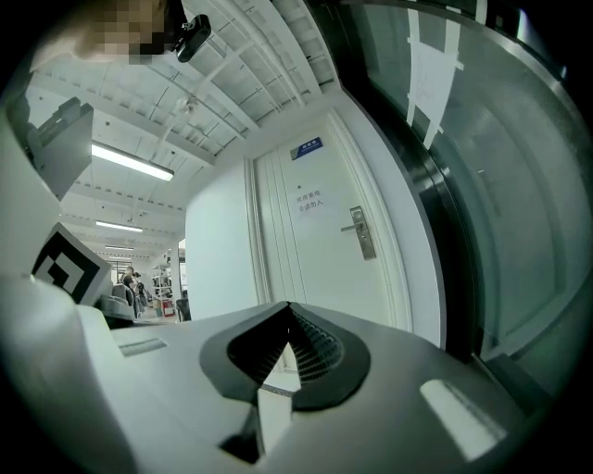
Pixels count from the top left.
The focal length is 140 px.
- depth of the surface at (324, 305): 2.9 feet
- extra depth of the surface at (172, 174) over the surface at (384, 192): 2.3 feet
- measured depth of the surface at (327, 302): 2.9 feet
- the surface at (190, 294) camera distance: 5.6 feet
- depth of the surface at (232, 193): 4.6 feet
